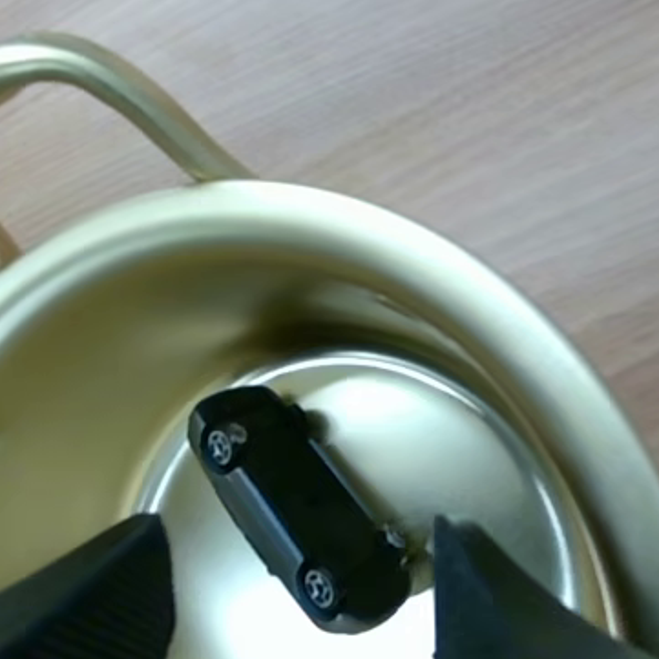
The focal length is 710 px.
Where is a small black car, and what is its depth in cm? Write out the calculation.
Pixel: (294, 508)
Opposite edges: (212, 396), (387, 619)
Size in the image = sqrt((387 - 212)**2 + (619 - 396)**2) = 283 px
Real size ~ 6.2 cm
Distance from the camera = focal length * real size / size in the image = 710 * 6.2 / 283 = 15.6 cm
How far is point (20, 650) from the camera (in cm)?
8.2
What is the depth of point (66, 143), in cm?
23.2
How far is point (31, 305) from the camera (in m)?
0.136
